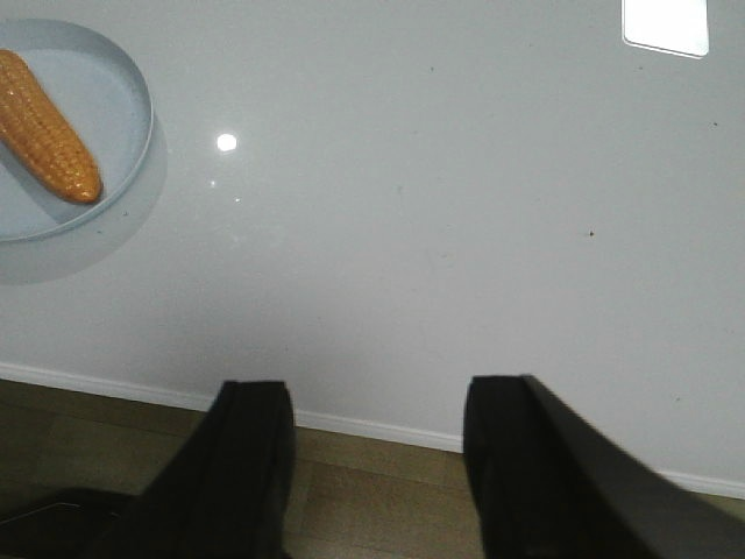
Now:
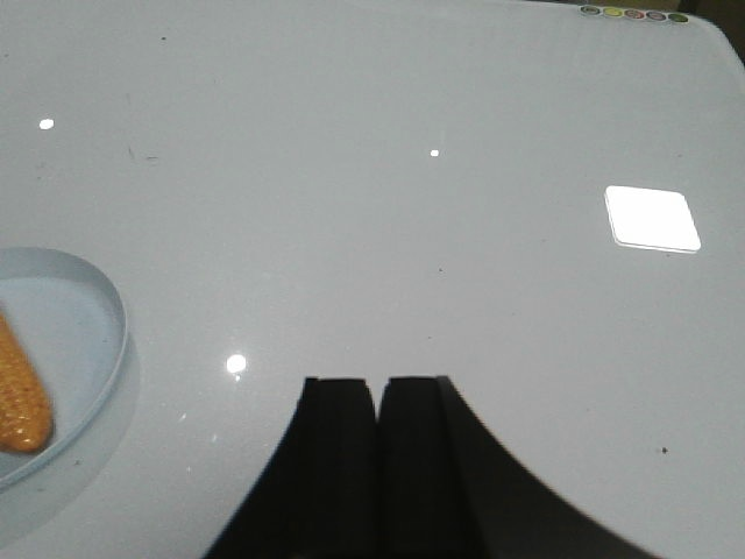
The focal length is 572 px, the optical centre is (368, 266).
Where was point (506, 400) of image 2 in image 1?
[473, 184]
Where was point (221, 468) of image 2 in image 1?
[241, 224]
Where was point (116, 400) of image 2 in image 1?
[150, 166]
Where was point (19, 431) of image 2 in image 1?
[77, 185]
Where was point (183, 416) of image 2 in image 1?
[207, 182]
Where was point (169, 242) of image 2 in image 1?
[179, 22]
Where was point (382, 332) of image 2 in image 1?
[374, 122]
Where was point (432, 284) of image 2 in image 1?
[422, 80]
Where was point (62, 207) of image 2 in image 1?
out of view
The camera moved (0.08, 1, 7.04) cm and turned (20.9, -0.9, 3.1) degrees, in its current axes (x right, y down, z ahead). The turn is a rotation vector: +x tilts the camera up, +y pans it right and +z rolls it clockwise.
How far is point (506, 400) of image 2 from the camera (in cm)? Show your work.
Match in image 1: (473, 184)
Lens distortion: small
With the camera's turn undone = (473, 184) rotated by (-20.9, 0.9, -3.1) degrees = (485, 389)
Parallax in x = 485 - 506 = -21 px
Pixels from centre = 485 - 368 = 117 px
Depth = (focal length × move right - pixels from centre × move ahead) / parallax = (572 × 0.08 - 117 × 7.04) / (-21) = (45.76 - 823.68) / (-21) = -777.92 / (-21) = 37.0 cm
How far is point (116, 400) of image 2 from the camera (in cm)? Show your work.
Match in image 1: (150, 166)
Lens distortion: small
With the camera's turn undone = (150, 166) rotated by (-20.9, 0.9, -3.1) degrees = (159, 389)
Parallax in x = 159 - 116 = 43 px
Pixels from centre = 159 - 368 = -209 px
Depth = (focal length × move right - pixels from centre × move ahead) / parallax = (572 × 0.08 - (-209) × 7.04) / 43 = (45.76 - (-1471.36)) / 43 = 1517.12 / 43 = 35.3 cm
